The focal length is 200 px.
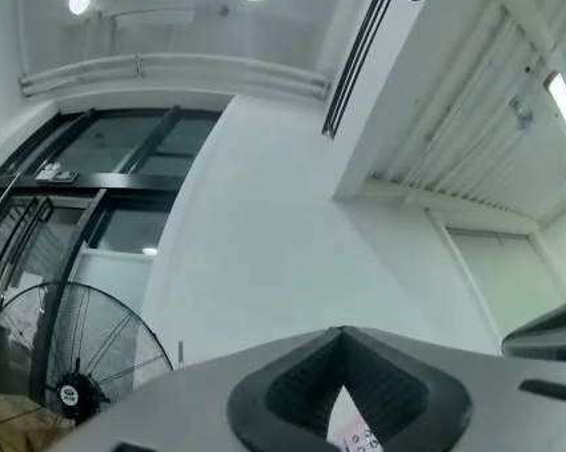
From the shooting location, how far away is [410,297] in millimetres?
1133

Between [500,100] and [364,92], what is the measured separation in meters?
1.331

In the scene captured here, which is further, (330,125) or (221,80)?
(221,80)

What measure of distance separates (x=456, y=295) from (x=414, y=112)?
1519mm

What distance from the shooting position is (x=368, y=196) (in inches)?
66.20

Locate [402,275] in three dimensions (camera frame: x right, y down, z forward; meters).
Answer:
(0.839, 0.370, 1.236)

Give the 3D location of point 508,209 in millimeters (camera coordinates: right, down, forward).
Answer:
(3804, -291, 2079)

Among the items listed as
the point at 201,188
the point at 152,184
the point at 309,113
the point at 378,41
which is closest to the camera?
the point at 378,41

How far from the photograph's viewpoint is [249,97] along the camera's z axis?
2.949 metres

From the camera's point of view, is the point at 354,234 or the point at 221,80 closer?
the point at 354,234

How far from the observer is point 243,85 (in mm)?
3132

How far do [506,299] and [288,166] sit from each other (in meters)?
2.894

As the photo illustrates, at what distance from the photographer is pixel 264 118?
98.26 inches

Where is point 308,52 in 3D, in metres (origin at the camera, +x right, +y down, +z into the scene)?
(0.246, -2.780, 2.614)

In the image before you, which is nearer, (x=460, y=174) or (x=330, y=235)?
(x=330, y=235)

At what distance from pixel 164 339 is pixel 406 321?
134.8 centimetres

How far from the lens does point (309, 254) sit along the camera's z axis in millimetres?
1280

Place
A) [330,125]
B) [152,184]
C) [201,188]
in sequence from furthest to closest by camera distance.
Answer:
[330,125] → [152,184] → [201,188]

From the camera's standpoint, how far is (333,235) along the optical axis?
55.00 inches

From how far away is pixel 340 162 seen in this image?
1436 millimetres

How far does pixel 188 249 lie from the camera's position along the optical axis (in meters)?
1.201

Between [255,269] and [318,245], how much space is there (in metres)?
0.448

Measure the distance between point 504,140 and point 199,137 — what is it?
12.679ft
